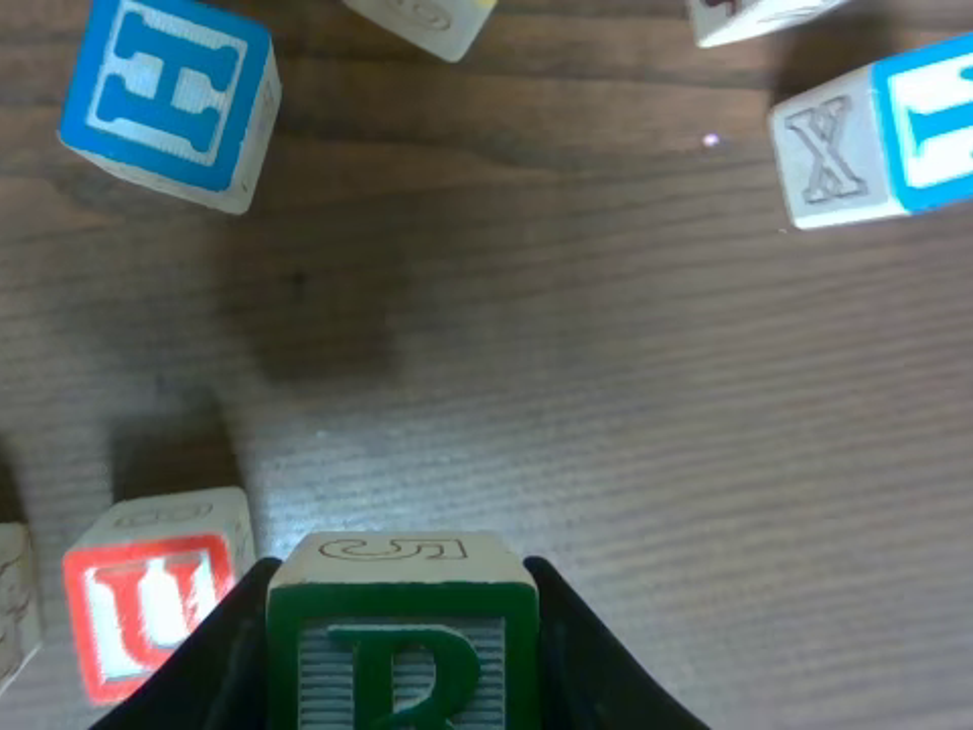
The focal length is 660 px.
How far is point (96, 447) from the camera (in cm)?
14.6
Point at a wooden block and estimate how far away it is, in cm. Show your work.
Position in the image: (163, 556)
Edge pixels: (77, 645), (235, 487)
Apparent size = sqrt((235 - 77)^2 + (645 - 487)^2) = 223 px
Actual size: about 4.2 cm
Distance = focal length * actual size / apparent size = 660 * 4.2 / 223 = 12.4 cm
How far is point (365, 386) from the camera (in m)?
0.15
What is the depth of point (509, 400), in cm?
15.5
